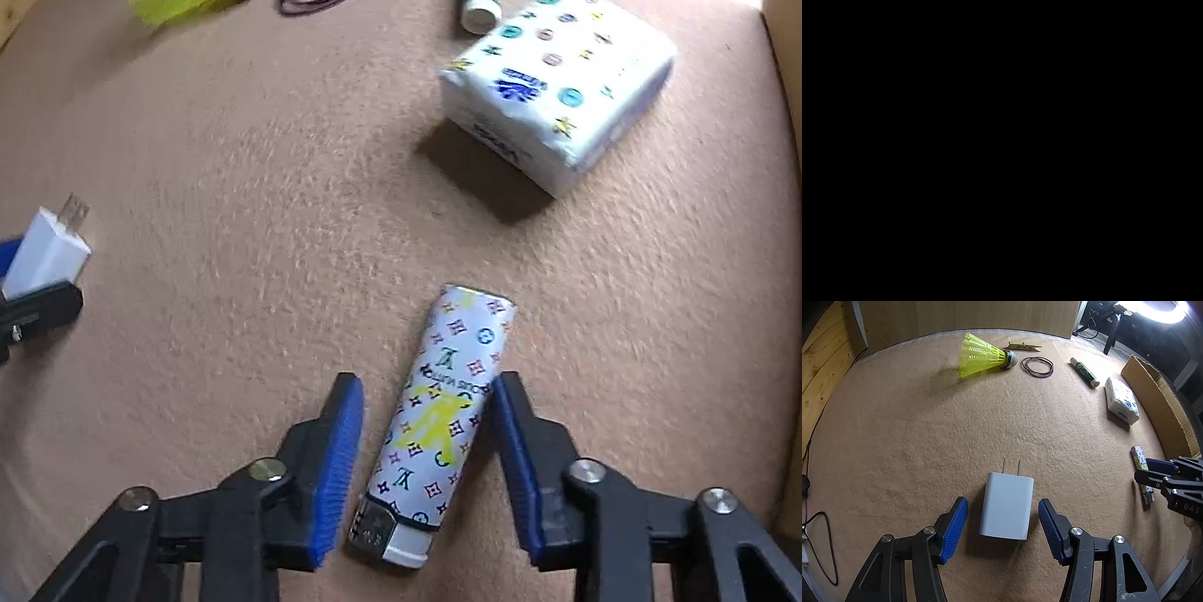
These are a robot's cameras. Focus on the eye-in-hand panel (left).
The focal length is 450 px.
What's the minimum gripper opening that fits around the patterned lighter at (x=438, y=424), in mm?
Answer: 22
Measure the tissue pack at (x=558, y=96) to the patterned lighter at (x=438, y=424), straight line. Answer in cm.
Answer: 10
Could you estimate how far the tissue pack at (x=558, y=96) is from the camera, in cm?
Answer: 12
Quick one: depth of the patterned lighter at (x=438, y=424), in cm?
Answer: 11
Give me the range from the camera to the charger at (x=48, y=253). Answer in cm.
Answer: 14
